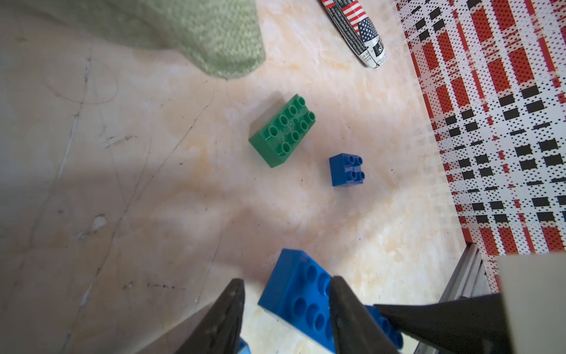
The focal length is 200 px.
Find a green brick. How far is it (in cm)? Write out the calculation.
Pixel: (283, 130)
Edge pixels: (272, 117), (298, 144)
Size in the image = √((298 − 272)² + (144 − 117)²) = 37 px
Actual size ≈ 3.0 cm
Distance from the camera = focal length × actual size ÷ size in the image = 200 × 3.0 ÷ 37 = 16.2 cm
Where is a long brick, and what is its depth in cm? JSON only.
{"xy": [300, 294], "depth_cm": 10.3}
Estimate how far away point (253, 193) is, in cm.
16.3
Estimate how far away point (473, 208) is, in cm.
51.7
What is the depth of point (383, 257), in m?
0.26
